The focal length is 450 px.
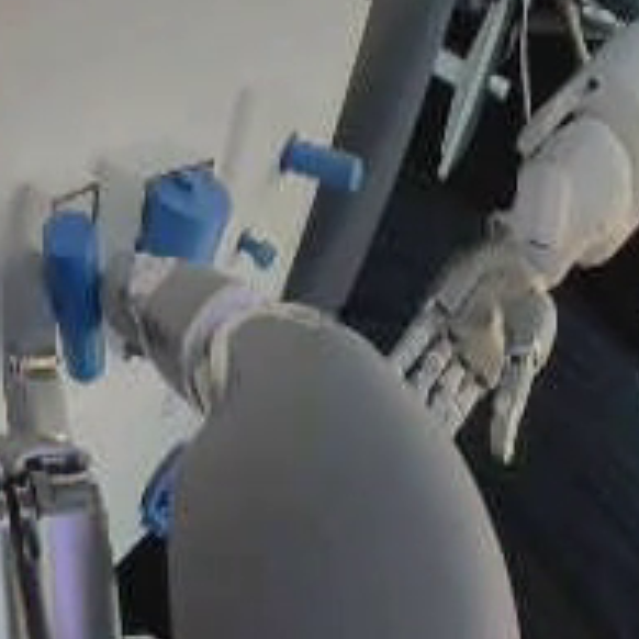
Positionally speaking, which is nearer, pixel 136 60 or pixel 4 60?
pixel 4 60

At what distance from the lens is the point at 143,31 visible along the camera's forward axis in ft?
0.43

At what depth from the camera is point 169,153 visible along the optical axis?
0.17 metres

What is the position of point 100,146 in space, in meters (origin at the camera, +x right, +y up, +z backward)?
(-0.070, 0.050, -0.135)

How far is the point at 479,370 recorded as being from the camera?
16.56 inches

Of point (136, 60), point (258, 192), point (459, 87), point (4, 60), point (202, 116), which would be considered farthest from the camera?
point (459, 87)

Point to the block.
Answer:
[80, 291]

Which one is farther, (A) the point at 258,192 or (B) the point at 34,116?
(A) the point at 258,192

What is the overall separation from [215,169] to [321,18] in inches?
4.44

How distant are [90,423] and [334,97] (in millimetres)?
248

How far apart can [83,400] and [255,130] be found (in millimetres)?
143

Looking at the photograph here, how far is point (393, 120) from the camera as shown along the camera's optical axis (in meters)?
0.55

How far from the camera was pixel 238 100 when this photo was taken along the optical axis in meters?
0.21

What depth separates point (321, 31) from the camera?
0.26 m

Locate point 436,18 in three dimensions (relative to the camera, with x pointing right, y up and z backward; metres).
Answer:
(0.176, 0.310, -0.566)

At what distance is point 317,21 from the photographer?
0.25m

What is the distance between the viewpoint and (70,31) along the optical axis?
0.10 m
